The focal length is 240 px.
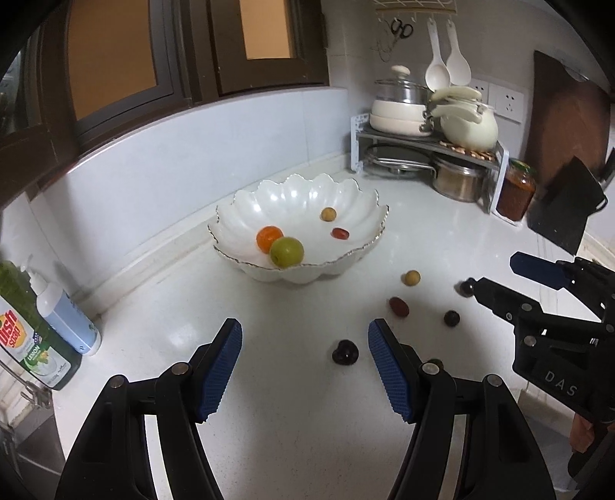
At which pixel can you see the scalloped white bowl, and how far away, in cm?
(304, 199), 47.0 cm

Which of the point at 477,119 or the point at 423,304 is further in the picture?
the point at 477,119

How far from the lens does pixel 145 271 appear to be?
1.201ft

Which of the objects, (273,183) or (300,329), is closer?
(300,329)

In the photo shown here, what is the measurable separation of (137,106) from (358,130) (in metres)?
0.54

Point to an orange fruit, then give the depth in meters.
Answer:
(269,238), 0.363 meters

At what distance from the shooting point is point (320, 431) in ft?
0.61

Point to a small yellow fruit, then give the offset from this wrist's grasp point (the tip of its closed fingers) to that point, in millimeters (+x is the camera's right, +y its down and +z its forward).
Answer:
(329, 214), offset (45, -122, 299)

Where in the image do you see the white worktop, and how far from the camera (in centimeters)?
(292, 404), 21.1 centimeters

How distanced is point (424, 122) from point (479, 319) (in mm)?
463

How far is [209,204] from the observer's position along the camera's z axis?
1.411 ft

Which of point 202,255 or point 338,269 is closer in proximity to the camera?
point 338,269

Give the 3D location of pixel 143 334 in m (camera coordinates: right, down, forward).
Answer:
(-0.242, 0.110, 0.283)

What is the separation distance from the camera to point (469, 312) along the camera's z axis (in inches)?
10.42

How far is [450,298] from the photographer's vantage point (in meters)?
0.29

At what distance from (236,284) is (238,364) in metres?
0.13

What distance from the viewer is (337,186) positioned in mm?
447

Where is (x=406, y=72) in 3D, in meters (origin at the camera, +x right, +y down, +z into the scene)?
(0.253, -0.470, 0.410)

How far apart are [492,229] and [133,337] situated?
2.331 ft

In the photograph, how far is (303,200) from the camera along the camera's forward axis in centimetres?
47.0

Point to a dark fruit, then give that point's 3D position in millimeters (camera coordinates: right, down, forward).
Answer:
(345, 351), at (42, 94, 231)

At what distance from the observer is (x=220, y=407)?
20.9 cm

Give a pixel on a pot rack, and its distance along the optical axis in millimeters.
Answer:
[458, 153], 410 millimeters
